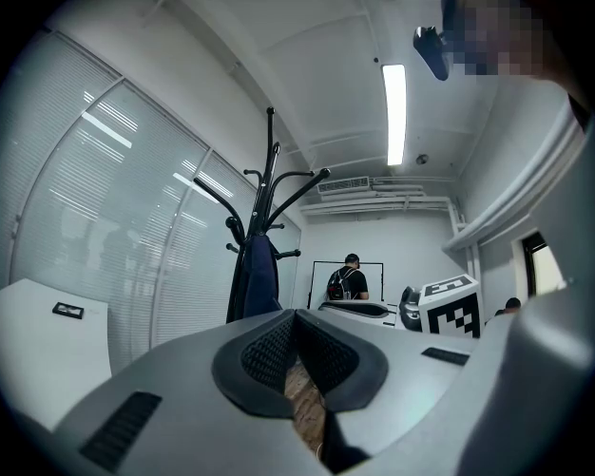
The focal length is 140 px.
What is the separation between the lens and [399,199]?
6.660ft

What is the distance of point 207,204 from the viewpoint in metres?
1.21

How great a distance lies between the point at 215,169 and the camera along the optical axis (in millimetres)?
1247

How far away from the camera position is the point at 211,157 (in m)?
1.19

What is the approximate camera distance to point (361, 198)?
2.30m

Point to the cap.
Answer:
(352, 258)

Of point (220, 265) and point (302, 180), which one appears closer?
point (220, 265)

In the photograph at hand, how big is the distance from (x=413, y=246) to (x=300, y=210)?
219.9 cm

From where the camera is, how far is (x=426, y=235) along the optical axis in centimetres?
204.8

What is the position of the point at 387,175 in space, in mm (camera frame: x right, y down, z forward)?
(1602, -1124, 2204)

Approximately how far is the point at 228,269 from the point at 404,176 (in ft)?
9.91

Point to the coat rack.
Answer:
[267,199]

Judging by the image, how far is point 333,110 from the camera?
150.0 cm

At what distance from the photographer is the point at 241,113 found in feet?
4.71

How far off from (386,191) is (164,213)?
2927 millimetres

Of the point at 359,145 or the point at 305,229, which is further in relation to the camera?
the point at 305,229

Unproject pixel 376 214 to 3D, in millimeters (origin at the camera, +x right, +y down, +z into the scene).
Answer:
(1539, -464, 2561)

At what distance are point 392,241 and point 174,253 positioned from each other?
117.92 inches
